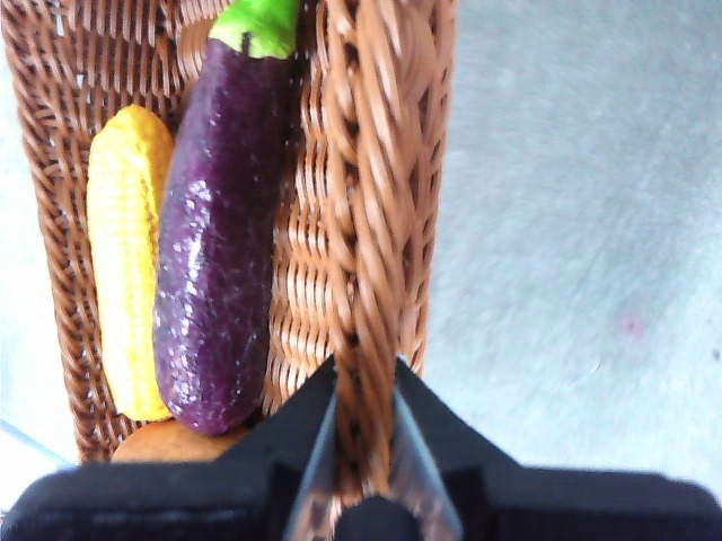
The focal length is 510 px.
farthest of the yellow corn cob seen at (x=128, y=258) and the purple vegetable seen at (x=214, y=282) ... the yellow corn cob
